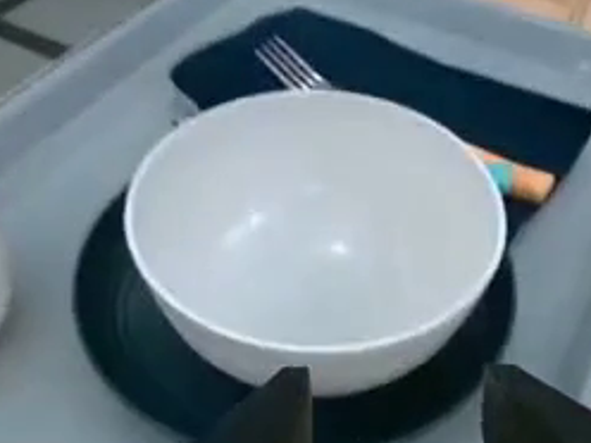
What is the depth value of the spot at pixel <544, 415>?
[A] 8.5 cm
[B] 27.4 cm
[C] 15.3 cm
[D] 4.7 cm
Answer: A
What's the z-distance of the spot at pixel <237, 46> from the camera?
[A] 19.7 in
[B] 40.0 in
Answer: A
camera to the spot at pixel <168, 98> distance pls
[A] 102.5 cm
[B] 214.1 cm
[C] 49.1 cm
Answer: C
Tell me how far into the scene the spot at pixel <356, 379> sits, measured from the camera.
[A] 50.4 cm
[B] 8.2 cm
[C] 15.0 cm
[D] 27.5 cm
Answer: D
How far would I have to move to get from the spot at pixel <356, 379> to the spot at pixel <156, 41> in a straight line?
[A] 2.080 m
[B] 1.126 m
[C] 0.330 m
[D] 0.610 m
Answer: C
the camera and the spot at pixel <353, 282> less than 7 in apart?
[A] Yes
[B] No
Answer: B
